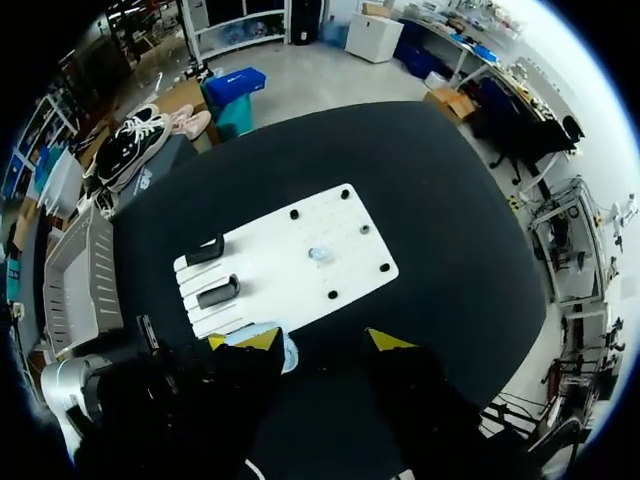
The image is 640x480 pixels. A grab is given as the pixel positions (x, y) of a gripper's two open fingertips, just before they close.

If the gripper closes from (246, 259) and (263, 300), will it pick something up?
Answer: No

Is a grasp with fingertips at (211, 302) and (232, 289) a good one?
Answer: No

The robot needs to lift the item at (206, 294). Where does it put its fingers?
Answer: [[218, 280], [229, 309]]

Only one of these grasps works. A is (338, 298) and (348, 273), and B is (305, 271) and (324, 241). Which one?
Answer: B

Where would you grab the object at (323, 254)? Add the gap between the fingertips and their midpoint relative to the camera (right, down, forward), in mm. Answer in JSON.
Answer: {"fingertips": [[311, 269], [321, 245]], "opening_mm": 35, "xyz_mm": [-10, 8, 273]}

